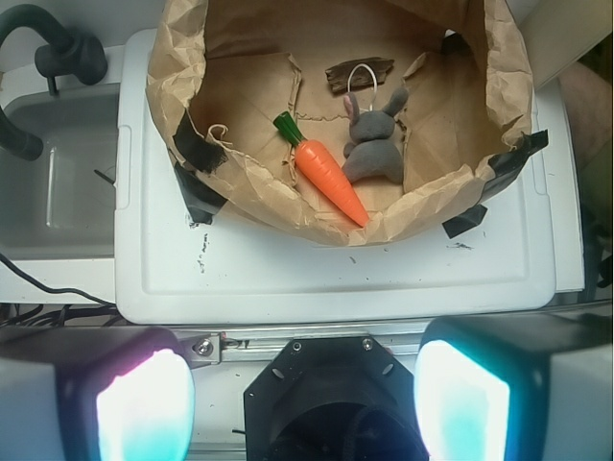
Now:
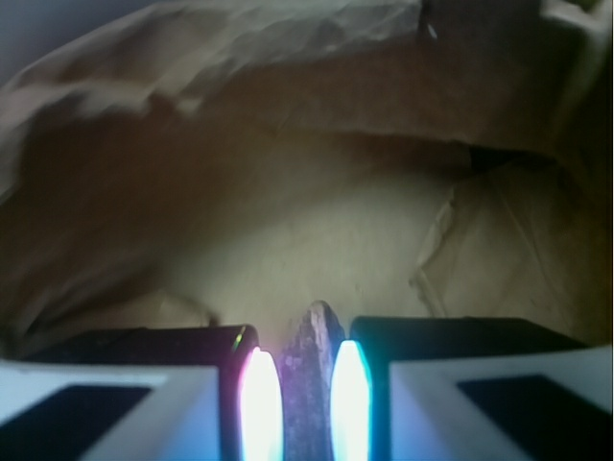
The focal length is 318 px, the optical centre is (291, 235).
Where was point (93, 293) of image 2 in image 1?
[242, 49]
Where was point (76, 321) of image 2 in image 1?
[229, 60]
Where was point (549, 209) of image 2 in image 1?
[464, 77]
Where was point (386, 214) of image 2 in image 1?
[395, 59]
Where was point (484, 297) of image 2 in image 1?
[424, 106]
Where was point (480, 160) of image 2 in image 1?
[445, 50]
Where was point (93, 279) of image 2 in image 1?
[246, 41]
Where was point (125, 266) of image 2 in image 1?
[264, 41]
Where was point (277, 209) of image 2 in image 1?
[347, 39]
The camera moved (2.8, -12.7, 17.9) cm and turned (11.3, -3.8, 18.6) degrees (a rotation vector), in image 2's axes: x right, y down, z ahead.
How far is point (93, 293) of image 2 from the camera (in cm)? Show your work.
Same point in image 1: (242, 49)
Lens distortion: too large to triangulate
Estimated depth ≈ 15.6 cm
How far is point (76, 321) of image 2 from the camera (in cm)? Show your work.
Same point in image 1: (229, 60)
Lens distortion: too large to triangulate
Estimated depth ≈ 15.5 cm
